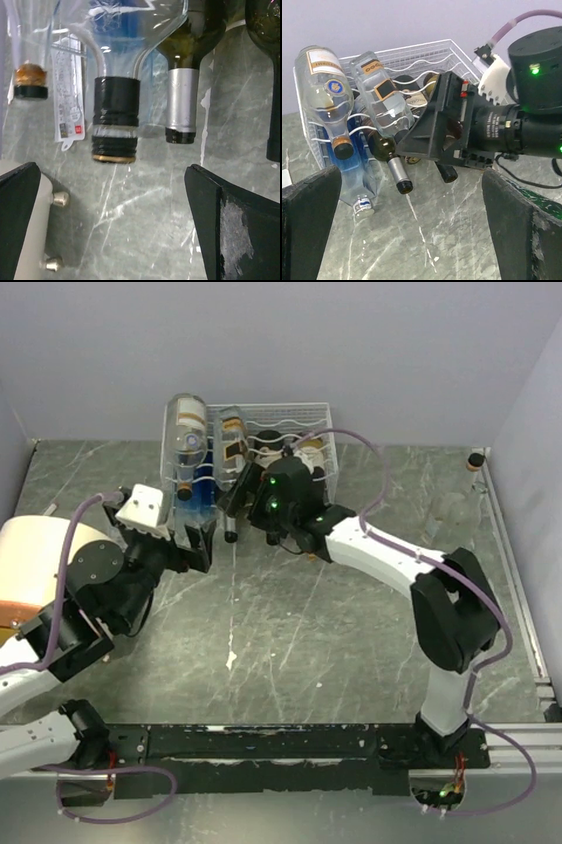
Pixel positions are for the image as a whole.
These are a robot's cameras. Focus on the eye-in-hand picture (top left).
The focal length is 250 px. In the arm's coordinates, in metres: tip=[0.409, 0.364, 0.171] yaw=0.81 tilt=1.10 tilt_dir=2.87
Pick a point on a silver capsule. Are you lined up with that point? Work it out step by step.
Silver capsule: at (181, 105)
Where the gripper would land if lowered straight down: (122, 169)
Gap right in the picture ≈ -0.009 m (as if seen from straight overhead; perspective puts the point's pixel right of the landing spot)
Gap up in the picture ≈ 0.052 m
Picture right, in the arm's axes = (cos(yaw), sin(yaw)) = (cos(0.81), sin(0.81)) = (0.689, 0.724)
Picture up, in the arm's axes = (-sin(yaw), cos(yaw)) = (-0.724, 0.689)
Move = gap right × picture right + gap up × picture up = -0.009 × (0.689, 0.724) + 0.052 × (-0.724, 0.689) = (-0.044, 0.029) m
New position = tip + move = (0.409, 0.364) + (-0.044, 0.029) = (0.365, 0.393) m
Distance to move = √((-0.044)² + 0.029²) = 0.053 m
Lined up (within 0.02 m)? 0.053 ≥ 0.02, so no
